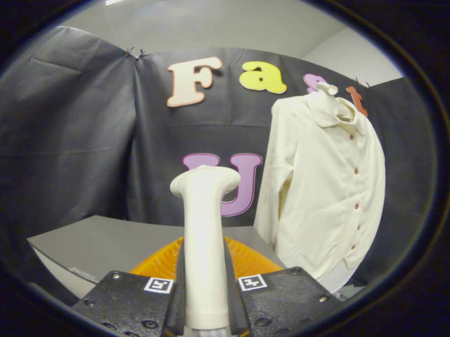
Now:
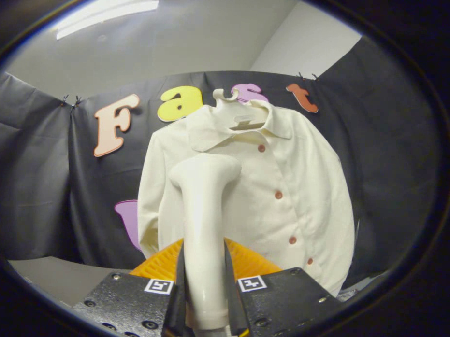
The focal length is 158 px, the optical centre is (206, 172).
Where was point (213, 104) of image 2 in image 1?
[290, 84]
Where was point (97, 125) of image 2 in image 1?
[172, 77]
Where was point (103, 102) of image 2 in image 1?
[175, 58]
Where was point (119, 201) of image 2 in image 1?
[190, 153]
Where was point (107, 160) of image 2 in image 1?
[182, 111]
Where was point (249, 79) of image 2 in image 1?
[316, 71]
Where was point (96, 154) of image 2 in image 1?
[170, 104]
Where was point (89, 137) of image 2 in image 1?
[160, 87]
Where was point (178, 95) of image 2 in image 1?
[259, 68]
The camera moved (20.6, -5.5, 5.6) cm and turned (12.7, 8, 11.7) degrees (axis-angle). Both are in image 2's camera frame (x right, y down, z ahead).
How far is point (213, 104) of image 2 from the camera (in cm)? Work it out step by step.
In image 1: (290, 84)
Lens distortion: too large to triangulate
Depth: about 71.6 cm
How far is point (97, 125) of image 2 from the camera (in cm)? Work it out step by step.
In image 1: (172, 77)
Lens distortion: too large to triangulate
Depth: about 63.9 cm
